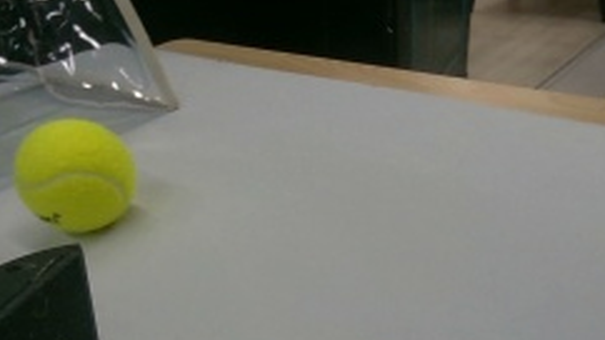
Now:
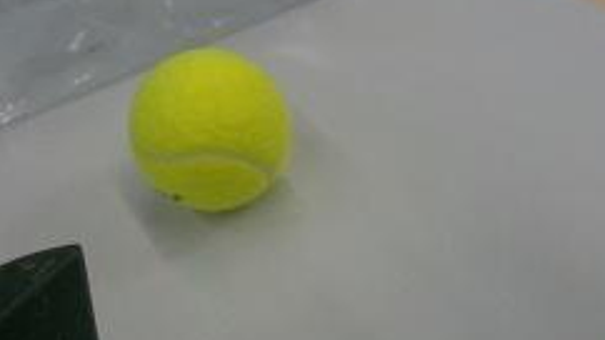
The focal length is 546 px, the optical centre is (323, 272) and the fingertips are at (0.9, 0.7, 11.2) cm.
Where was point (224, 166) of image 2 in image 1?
[84, 181]
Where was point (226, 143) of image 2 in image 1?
[83, 164]
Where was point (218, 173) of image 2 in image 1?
[81, 186]
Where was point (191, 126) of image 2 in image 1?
[56, 156]
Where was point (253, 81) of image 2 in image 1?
[98, 129]
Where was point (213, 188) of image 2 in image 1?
[80, 199]
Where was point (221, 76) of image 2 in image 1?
[74, 127]
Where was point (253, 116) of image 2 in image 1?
[100, 146]
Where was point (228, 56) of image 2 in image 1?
[79, 120]
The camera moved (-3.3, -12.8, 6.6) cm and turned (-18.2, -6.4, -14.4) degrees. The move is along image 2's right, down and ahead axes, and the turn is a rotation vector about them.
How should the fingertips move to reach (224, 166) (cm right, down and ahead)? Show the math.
Same point in image 1: (84, 181)
Lens distortion: small
Corrected for the turn = (84, 181) rotated by (18.2, 6.4, 14.4) degrees = (183, -61)
Disparity in y = -61 - 166 = -227 px
Pixels from centre = -61 - 272 = -333 px
Depth = (focal length * move down - pixels from centre * move ahead) / disparity = (546 * (-12.8) - (-333) * 6.6) / (-227) = (-6988.8 - (-2197.8)) / (-227) = -4791 / (-227) = 21.1 cm
Right of the camera = (x - centre x) * depth / focal length = (224 - 323) * 21.1 / 546 = -3.8 cm
Down from the camera = (y - centre y) * depth / focal length = (166 - 272) * 21.1 / 546 = -4.1 cm
From the fingertips = (right, down, depth) - fingertips = (-3.8, -4.1, 21.1) - (0.9, 0.7, 11.2) = (-4.7, -4.8, 9.9) cm
Would the fingertips close on that exact spot? no
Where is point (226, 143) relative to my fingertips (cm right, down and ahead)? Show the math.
Same point in image 1: (83, 164)
Lens distortion: small
Corrected for the turn = (83, 164) rotated by (18.2, 6.4, 14.4) degrees = (185, -82)
Disparity in y = -82 - 143 = -225 px
Pixels from centre = -82 - 272 = -354 px
Depth = (focal length * move down - pixels from centre * move ahead) / disparity = (546 * (-12.8) - (-354) * 6.6) / (-225) = (-6988.8 - (-2336.4)) / (-225) = -4652.4 / (-225) = 20.7 cm
Right of the camera = (x - centre x) * depth / focal length = (226 - 323) * 20.7 / 546 = -3.7 cm
Down from the camera = (y - centre y) * depth / focal length = (143 - 272) * 20.7 / 546 = -4.9 cm
From the fingertips = (right, down, depth) - fingertips = (-3.7, -4.9, 20.7) - (0.9, 0.7, 11.2) = (-4.6, -5.6, 9.5) cm
Would the fingertips close on that exact spot? no
